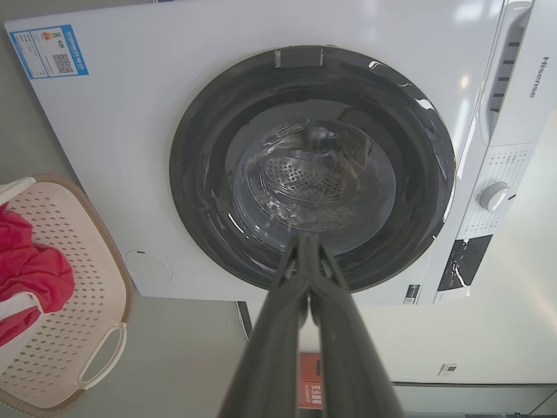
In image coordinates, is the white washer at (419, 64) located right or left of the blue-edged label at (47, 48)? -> right
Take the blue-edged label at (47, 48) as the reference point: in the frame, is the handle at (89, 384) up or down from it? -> down
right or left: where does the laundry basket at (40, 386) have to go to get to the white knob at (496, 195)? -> right
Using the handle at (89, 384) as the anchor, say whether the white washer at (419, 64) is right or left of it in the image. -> right
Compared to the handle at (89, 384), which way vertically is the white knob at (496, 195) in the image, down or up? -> up
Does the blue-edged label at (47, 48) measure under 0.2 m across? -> yes
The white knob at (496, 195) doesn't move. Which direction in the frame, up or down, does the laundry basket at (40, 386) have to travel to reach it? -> up
